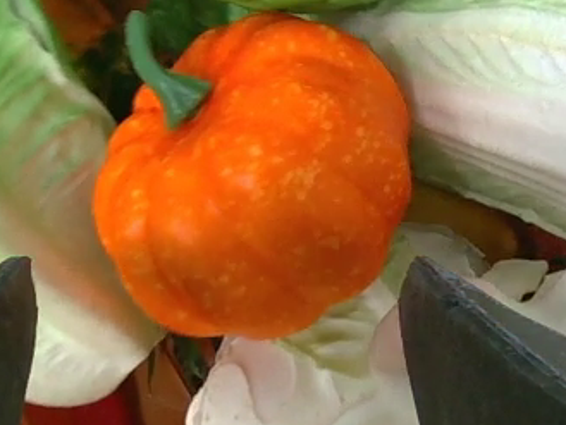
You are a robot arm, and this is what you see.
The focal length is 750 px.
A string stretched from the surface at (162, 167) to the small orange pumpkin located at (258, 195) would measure 26 mm.
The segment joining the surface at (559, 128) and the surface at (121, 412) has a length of 201 mm.
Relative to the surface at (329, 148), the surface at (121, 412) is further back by 133 mm.
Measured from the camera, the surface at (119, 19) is 261 mm away.
